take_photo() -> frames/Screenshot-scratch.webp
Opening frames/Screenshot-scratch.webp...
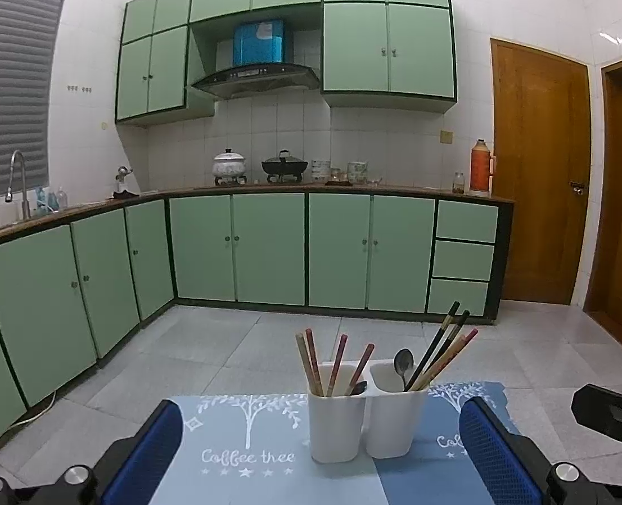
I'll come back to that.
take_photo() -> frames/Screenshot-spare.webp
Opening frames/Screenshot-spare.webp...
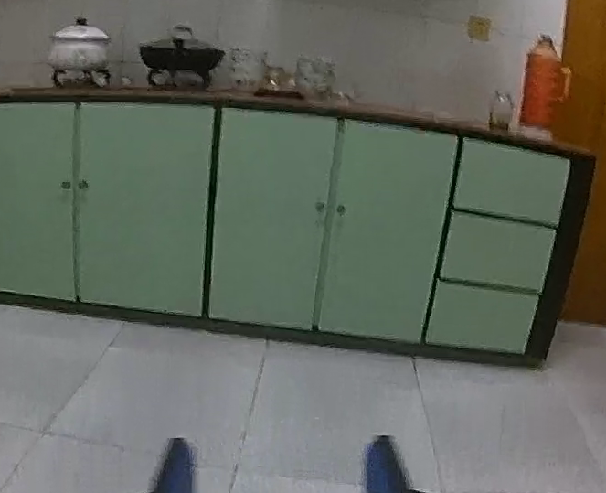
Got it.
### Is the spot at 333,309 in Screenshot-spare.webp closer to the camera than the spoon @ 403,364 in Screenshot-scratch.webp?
No.

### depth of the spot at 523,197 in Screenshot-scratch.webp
2.19 m.

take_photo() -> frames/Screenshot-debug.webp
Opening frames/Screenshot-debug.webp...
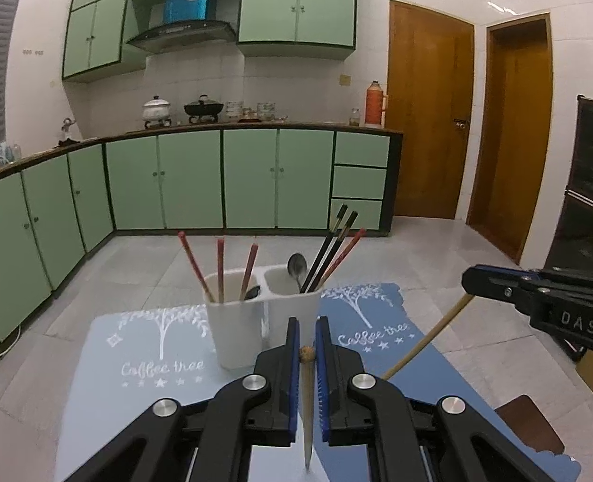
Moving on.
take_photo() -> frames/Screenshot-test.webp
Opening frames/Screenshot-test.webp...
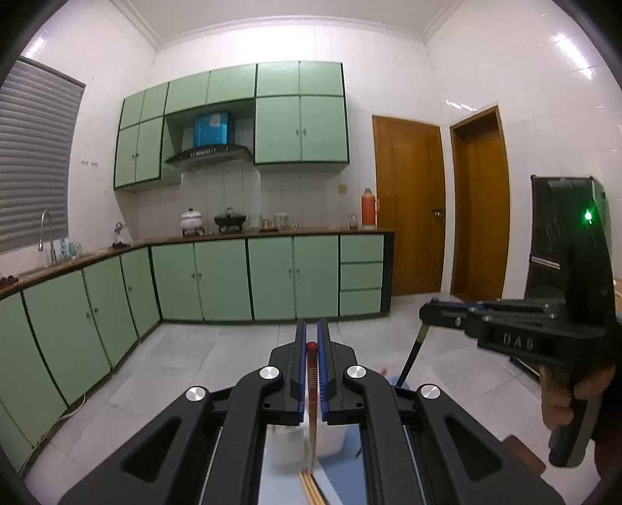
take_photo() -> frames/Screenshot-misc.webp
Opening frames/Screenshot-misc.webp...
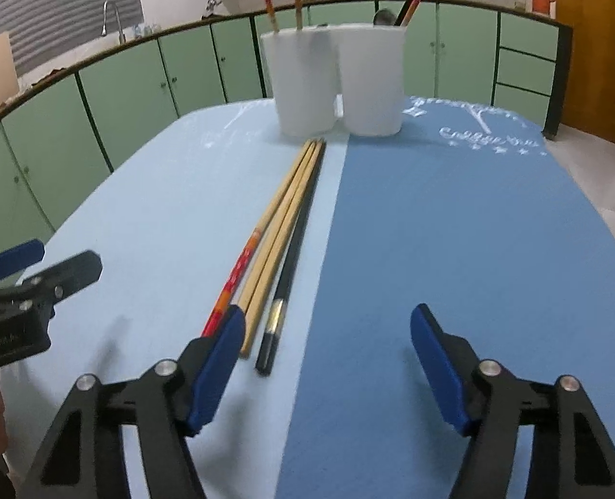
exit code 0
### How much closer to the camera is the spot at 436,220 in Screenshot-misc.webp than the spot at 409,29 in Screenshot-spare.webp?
1.85 m.

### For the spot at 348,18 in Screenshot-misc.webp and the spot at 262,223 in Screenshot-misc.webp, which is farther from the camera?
The spot at 348,18 in Screenshot-misc.webp.

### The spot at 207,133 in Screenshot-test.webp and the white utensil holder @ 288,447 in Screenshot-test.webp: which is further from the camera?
The spot at 207,133 in Screenshot-test.webp.

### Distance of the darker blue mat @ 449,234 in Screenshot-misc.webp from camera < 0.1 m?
No.

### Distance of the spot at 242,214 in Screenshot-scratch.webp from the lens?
2.05 m.

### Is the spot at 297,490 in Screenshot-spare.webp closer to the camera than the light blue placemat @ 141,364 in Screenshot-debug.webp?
No.

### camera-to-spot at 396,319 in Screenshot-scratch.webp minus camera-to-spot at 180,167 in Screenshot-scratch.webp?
-0.59 m.

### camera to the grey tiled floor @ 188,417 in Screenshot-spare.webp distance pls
1.39 m.

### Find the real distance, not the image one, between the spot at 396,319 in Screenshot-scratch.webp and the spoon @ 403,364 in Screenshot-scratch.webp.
1.67 m.

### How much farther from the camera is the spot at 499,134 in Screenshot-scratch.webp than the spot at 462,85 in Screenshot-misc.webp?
0.73 m.

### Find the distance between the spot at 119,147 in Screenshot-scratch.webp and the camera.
2.27 m.

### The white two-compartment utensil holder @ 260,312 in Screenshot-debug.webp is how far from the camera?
0.35 m.

